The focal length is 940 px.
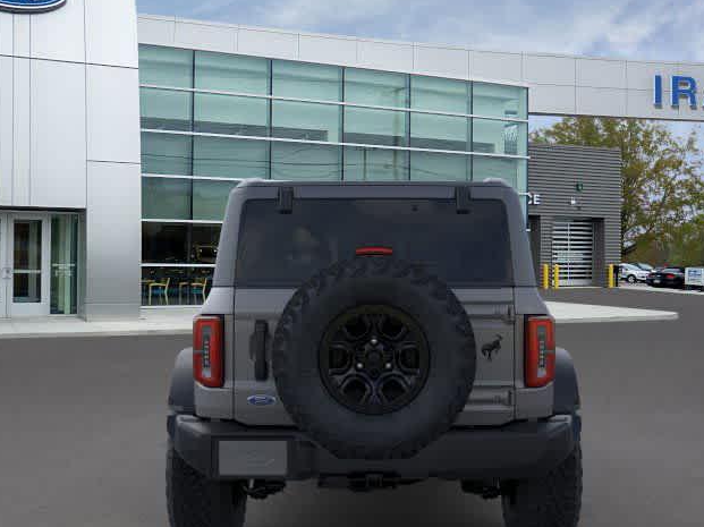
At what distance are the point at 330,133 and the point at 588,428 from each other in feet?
71.9

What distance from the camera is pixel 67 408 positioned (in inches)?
383

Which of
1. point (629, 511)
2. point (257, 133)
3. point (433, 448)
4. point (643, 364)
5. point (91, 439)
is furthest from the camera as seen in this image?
point (257, 133)

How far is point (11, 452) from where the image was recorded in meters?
7.48

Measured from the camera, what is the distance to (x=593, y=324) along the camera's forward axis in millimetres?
23251

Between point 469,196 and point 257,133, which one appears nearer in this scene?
point 469,196

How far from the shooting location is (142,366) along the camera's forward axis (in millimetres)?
13717

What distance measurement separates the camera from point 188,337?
1964cm

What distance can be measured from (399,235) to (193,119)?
2394 centimetres

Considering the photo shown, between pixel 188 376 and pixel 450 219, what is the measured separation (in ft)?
5.13

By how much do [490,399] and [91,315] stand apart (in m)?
20.6

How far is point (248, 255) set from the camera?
15.3 feet

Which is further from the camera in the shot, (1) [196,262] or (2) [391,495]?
(1) [196,262]

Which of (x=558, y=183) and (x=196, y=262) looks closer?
(x=196, y=262)

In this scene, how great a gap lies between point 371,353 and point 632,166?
237 ft

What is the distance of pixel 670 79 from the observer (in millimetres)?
40190

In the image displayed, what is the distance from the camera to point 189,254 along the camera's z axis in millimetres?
26980

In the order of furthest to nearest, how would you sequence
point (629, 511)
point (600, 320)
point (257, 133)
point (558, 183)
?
1. point (558, 183)
2. point (257, 133)
3. point (600, 320)
4. point (629, 511)

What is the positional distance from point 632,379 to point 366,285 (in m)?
8.91

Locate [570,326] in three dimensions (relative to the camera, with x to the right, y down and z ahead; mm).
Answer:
(5241, 1519, 22300)

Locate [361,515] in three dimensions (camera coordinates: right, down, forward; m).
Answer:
(0.06, 1.54, 5.70)

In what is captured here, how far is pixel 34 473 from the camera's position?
267 inches

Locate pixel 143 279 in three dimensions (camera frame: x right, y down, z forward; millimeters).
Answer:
(-5853, 449, 26456)
